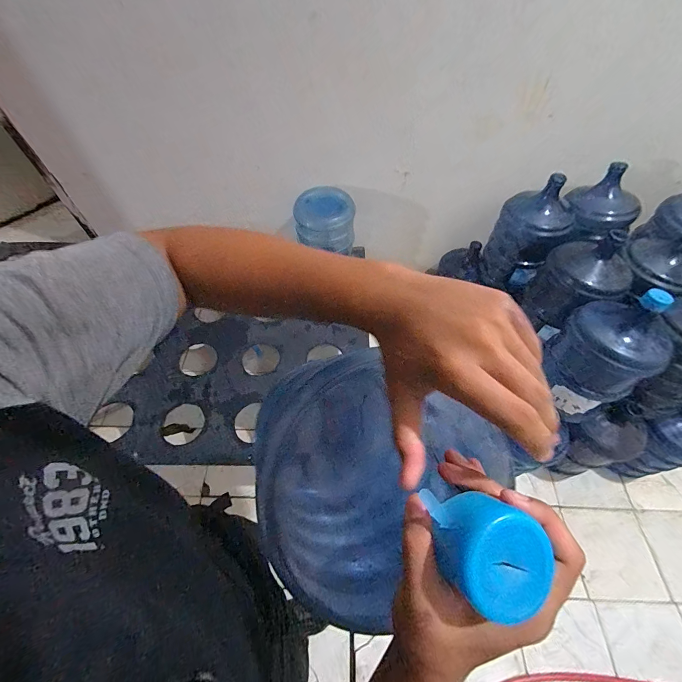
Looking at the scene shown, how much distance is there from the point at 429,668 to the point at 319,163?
1455mm

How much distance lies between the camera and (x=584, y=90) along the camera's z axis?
116.8 cm

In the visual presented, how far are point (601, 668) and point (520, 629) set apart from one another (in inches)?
57.42

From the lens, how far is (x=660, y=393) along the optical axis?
1.081 meters

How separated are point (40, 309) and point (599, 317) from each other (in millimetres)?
1271

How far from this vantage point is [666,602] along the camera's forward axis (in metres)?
1.246

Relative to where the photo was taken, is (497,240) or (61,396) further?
(497,240)

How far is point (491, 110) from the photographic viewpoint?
124.0cm

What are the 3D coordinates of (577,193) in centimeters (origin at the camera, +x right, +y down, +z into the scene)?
(98.3, -61.9, 136.6)

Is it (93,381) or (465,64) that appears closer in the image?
(93,381)

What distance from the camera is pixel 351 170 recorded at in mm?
1379

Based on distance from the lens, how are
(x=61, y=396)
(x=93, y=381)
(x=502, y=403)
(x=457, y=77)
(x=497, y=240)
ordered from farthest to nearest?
(x=497, y=240) → (x=457, y=77) → (x=93, y=381) → (x=61, y=396) → (x=502, y=403)

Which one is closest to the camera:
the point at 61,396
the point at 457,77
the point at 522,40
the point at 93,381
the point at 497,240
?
the point at 61,396

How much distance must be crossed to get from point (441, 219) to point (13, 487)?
1.792 metres

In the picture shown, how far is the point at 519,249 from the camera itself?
136.5 cm

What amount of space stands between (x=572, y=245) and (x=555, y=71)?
0.599 metres

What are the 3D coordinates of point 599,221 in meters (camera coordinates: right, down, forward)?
(1.006, -0.472, 1.283)

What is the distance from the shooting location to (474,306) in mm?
210

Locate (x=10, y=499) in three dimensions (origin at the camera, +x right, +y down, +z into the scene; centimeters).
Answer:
(-19.0, 9.0, 18.9)

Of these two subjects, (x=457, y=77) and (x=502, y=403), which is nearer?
(x=502, y=403)

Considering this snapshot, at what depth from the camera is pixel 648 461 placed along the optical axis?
134.1 centimetres

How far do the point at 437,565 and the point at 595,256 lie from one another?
125.3 centimetres

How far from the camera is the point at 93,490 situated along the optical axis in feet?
0.758
